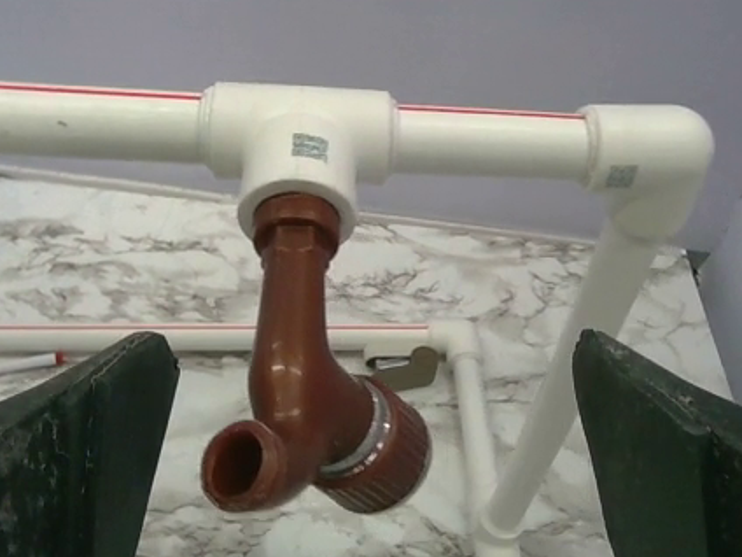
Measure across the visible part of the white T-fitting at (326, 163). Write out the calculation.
True size ≈ 6.2 cm
Edges: (206, 157), (391, 167)
Size in pixels = √((391 - 206)² + (167 - 157)²) = 185 px
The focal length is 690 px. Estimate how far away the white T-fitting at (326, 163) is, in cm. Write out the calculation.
Depth = focal length · true size / size in pixels = 690 · 6.2 / 185 = 23.1 cm
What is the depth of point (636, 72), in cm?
64.9
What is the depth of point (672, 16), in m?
0.608
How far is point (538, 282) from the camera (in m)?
0.735
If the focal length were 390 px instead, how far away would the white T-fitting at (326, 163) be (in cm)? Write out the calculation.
Depth = focal length · true size / size in pixels = 390 · 6.2 / 185 = 13.1 cm
